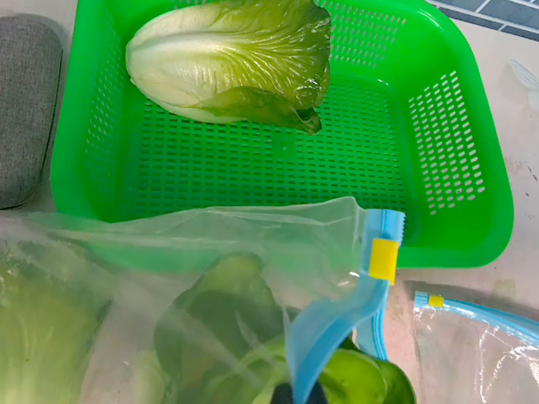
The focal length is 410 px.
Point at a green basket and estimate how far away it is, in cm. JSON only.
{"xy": [404, 150], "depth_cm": 47.0}
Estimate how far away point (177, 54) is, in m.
0.339
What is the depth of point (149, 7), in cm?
37.6
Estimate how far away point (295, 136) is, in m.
0.438
